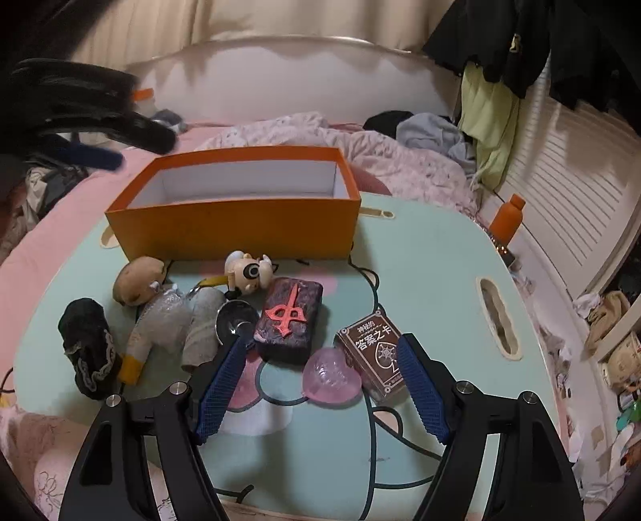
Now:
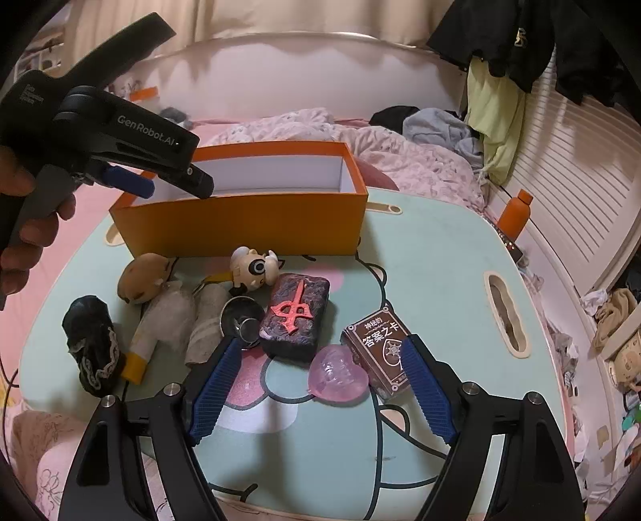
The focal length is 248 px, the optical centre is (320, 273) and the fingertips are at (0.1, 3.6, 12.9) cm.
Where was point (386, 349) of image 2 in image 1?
[379, 352]
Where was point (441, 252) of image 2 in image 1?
[432, 257]
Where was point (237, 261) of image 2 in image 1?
[232, 265]
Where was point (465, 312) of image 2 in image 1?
[456, 315]
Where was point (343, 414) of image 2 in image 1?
[337, 416]
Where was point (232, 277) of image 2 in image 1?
[226, 281]
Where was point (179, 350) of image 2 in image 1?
[175, 353]
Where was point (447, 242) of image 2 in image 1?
[438, 247]
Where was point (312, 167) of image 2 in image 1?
[305, 173]
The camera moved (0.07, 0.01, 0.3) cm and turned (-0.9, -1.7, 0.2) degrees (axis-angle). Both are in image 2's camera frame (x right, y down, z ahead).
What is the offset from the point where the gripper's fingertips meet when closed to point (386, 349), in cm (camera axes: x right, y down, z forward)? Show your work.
Match in image 1: (379, 352)
Lens distortion: small
Without the rotation = (379, 352) rotated by (0.9, 1.7, -0.2) degrees = (387, 348)
Shift in x = 387 - 386 = 1 px, too small to triangulate
Estimated depth: about 14.9 cm
Right of the camera: about 4.2 cm
Down from the camera: about 4.8 cm
From the fingertips = (right, down, depth) - fingertips = (4.2, 4.8, 14.9) - (0.1, 3.6, 12.9) = (4.1, 1.2, 2.0) cm
Between the fingers? no
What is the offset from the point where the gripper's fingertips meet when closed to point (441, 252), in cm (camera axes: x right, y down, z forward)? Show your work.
Match in image 1: (432, 257)
Lens distortion: small
Without the rotation = (432, 257) rotated by (0.9, 1.7, -0.2) degrees = (441, 252)
Shift in x = 441 - 441 = 0 px, too small to triangulate
Estimated depth: about 24.7 cm
Right of the camera: about 13.2 cm
Down from the camera: about -2.3 cm
From the fingertips = (right, down, depth) - fingertips = (13.2, -2.3, 24.7) - (0.1, 3.6, 12.9) = (13.1, -5.9, 11.8) cm
Between the fingers? no
